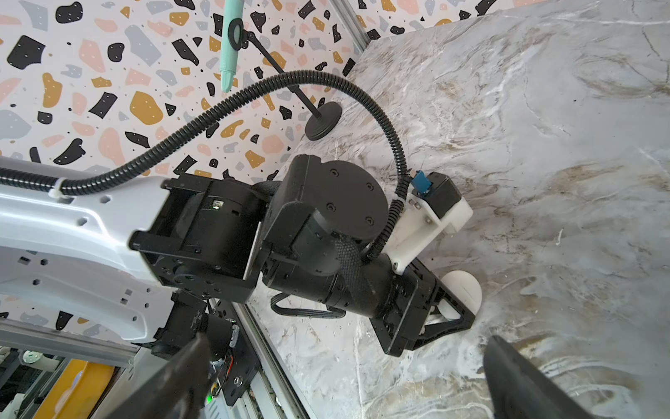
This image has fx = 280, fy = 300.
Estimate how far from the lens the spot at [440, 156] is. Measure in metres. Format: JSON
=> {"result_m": 0.429}
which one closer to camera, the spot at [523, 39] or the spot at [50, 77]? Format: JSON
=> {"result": "spot at [523, 39]"}
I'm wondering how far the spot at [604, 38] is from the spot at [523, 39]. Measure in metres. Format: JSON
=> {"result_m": 0.112}
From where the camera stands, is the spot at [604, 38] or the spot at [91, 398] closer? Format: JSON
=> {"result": "spot at [604, 38]"}
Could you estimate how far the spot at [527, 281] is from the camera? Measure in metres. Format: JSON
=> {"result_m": 0.282}
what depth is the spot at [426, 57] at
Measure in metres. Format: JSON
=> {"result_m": 0.590}
